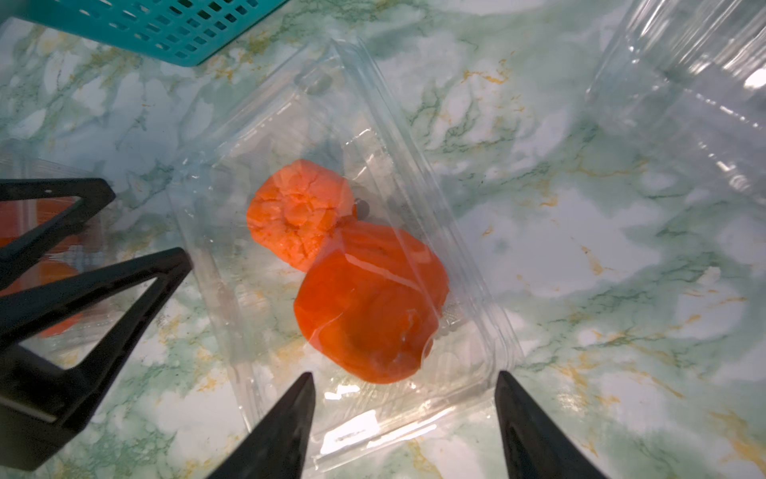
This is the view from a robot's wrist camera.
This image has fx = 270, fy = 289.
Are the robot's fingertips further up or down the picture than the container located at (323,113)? down
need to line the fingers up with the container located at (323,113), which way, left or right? left
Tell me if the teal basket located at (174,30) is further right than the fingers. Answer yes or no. no
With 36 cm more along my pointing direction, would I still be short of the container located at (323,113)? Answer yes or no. no
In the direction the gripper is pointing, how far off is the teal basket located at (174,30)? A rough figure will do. ~0.18 m
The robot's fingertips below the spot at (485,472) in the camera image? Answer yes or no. no
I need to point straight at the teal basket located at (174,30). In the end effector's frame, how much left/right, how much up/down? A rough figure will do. left by 0.17 m, then up by 0.13 m
